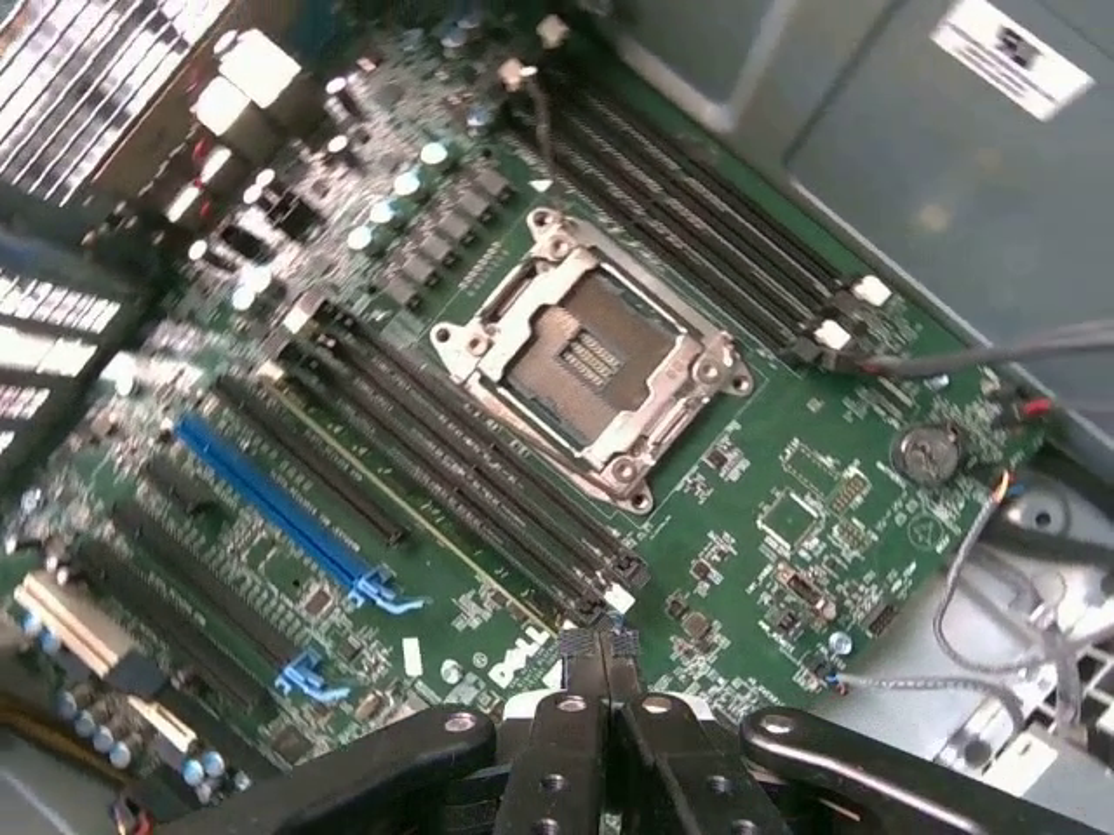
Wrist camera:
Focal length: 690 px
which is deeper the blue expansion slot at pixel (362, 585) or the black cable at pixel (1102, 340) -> The blue expansion slot.
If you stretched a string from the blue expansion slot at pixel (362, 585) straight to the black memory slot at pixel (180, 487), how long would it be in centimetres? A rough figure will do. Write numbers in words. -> Eight centimetres.
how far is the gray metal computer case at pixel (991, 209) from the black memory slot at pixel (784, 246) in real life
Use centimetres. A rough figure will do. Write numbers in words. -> Seven centimetres.
